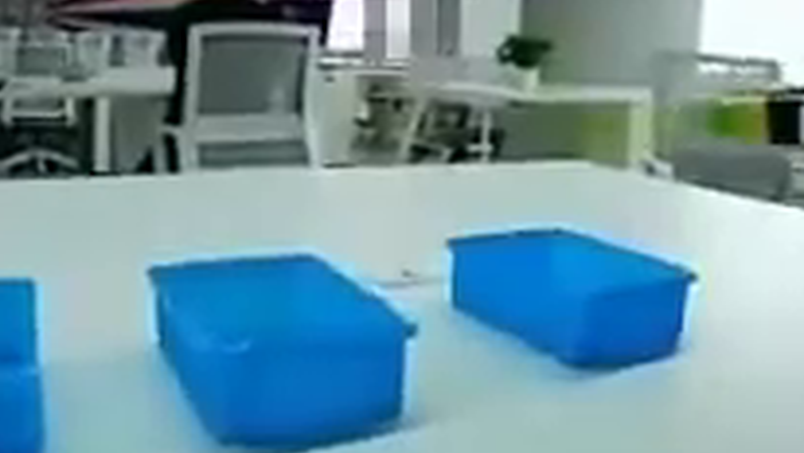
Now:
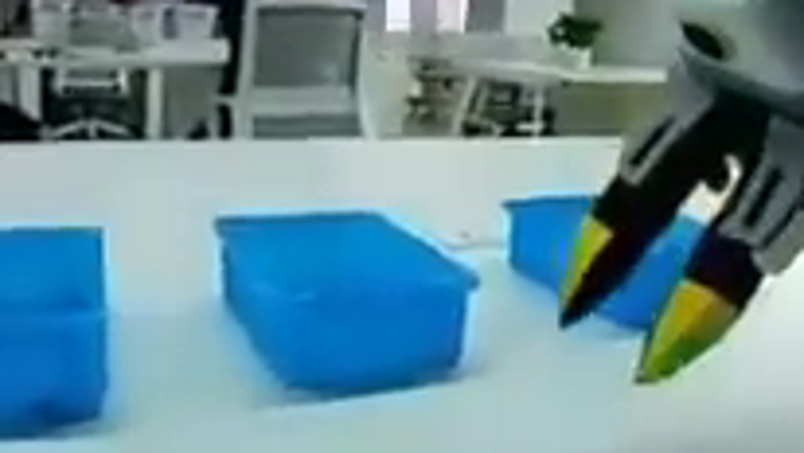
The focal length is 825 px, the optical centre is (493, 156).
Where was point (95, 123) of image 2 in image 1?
[44, 153]
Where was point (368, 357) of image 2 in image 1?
[306, 410]
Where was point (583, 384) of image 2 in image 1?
[530, 428]
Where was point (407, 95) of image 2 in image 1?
[356, 118]
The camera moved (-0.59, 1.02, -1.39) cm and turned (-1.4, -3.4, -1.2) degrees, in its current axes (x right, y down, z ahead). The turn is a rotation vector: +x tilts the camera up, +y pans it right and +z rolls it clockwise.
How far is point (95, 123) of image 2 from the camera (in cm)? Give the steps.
Match in image 1: (44, 153)
Lens distortion: too large to triangulate
Estimated depth: about 460.6 cm
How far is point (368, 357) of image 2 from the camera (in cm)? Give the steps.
Match in image 1: (306, 410)
Lens distortion: too large to triangulate
Estimated depth: about 42.0 cm
